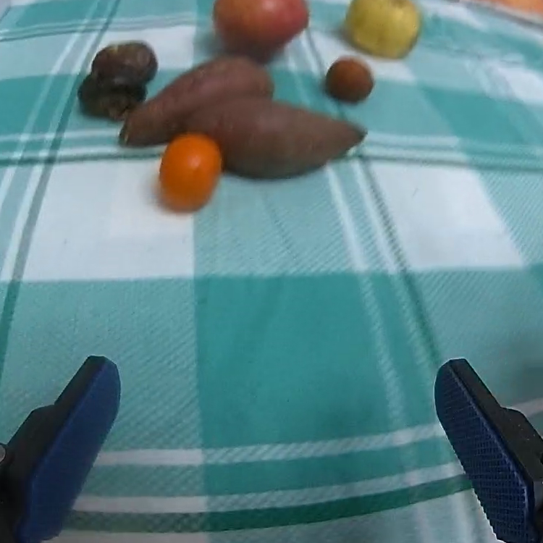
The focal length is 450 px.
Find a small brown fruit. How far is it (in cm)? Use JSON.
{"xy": [350, 77], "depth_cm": 27.0}
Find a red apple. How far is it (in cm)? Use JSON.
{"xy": [262, 11], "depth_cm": 26.4}
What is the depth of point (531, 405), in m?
0.16
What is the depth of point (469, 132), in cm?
28.5
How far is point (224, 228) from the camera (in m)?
0.20
